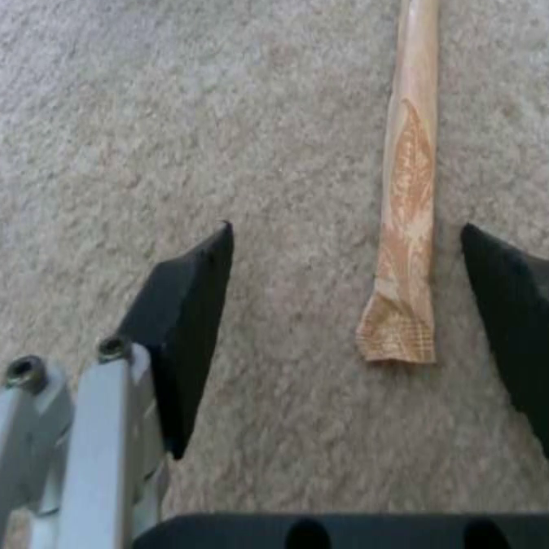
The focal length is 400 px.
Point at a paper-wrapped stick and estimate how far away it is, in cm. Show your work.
Pixel: (411, 176)
Endpoints: (395, 360), (400, 6)
Size in the image = √((400 - 395)² + (360 - 6)²) = 354 px
True size ≈ 11.8 cm
Depth = focal length × true size / size in the image = 400 × 11.8 / 354 = 13.3 cm
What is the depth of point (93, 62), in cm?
22.0
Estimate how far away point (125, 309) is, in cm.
14.4
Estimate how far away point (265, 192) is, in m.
0.15
